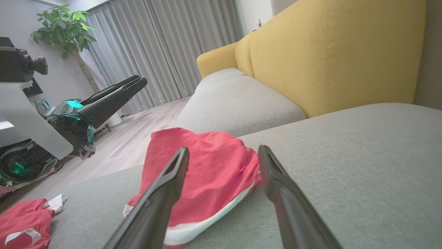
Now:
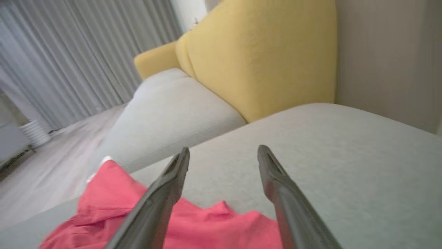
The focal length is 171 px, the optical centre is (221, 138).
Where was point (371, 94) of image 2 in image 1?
out of view
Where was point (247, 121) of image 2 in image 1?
[308, 116]
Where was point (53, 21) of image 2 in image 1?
[135, 24]
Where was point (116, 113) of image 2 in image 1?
[175, 105]
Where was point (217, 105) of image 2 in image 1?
[279, 100]
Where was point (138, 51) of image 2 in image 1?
[201, 52]
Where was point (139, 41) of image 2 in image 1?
[202, 43]
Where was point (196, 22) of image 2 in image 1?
[259, 23]
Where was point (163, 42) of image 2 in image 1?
[223, 44]
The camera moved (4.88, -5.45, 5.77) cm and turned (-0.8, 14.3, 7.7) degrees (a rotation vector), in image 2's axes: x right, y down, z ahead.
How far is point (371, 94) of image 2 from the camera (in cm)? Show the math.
Same point in image 1: out of view, so can't triangulate
Depth by eye ≈ 47.1 cm
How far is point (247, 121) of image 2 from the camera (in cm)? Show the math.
Same point in image 1: (308, 116)
Lens distortion: small
Corrected for the turn = (308, 116) rotated by (0.8, -14.3, -7.7) degrees = (256, 108)
Shift in y = 108 - 121 = -13 px
Pixels from centre = 108 - 138 = -30 px
Depth = (focal length · move down - pixels from centre · move ahead) / shift = (171 · (-5.45) - (-30) · 5.77) / (-13) = (-931.95 - (-173.1)) / (-13) = -758.85 / (-13) = 58.4 cm
